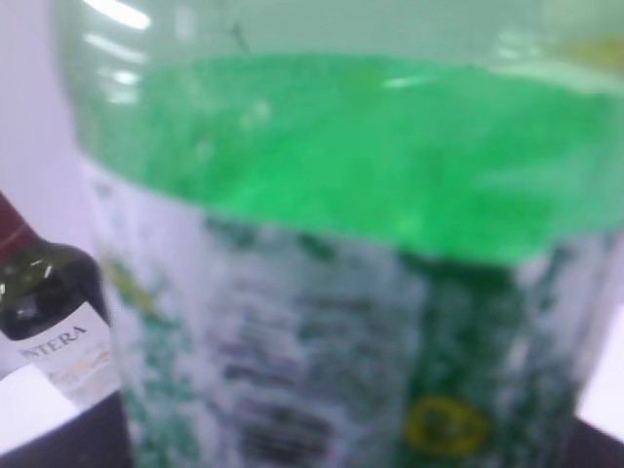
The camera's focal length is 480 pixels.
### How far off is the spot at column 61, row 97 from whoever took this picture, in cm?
41.2 cm

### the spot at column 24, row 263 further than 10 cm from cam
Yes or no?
yes

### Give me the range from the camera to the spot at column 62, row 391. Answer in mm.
287 mm

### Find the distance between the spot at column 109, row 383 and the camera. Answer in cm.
28.8 cm

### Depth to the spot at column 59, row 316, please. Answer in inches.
10.4 in

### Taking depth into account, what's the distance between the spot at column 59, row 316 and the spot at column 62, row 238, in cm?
23.3 cm

